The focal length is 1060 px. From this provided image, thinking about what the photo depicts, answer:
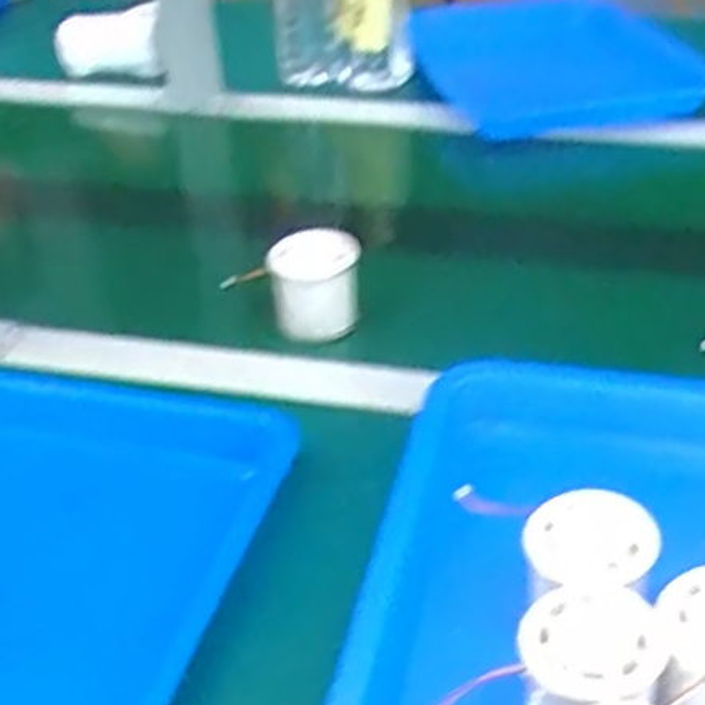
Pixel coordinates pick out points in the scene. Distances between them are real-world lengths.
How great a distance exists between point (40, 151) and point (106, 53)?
0.492ft

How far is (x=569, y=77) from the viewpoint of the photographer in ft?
3.89

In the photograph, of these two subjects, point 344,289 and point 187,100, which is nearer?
point 344,289

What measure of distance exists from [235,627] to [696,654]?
20.4 centimetres

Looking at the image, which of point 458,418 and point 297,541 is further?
point 458,418

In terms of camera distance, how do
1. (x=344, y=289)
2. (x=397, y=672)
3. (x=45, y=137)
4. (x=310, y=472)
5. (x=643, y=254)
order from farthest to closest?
(x=45, y=137) → (x=643, y=254) → (x=344, y=289) → (x=310, y=472) → (x=397, y=672)

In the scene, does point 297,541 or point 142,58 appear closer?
point 297,541

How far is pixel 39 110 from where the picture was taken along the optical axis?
1188 millimetres

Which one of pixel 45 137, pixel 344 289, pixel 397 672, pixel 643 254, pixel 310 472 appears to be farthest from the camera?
pixel 45 137

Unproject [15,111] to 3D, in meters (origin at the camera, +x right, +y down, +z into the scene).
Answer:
(-0.376, -0.268, 1.195)

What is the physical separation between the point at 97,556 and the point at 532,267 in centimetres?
65.1

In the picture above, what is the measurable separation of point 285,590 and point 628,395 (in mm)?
237

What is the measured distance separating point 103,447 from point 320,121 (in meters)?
0.56

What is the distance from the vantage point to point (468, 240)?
1.12 m

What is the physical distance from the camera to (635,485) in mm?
582

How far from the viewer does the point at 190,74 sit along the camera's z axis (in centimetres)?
126.3

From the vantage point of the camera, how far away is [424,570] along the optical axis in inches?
20.50

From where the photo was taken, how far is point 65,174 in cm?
132.6

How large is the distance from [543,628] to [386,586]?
9.2 centimetres

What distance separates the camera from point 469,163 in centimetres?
105.2

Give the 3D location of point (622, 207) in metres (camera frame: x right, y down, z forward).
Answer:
(0.270, -0.145, 1.054)

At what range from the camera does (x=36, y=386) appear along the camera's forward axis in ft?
2.13

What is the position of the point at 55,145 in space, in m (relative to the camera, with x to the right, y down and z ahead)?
(-0.349, -0.244, 1.259)
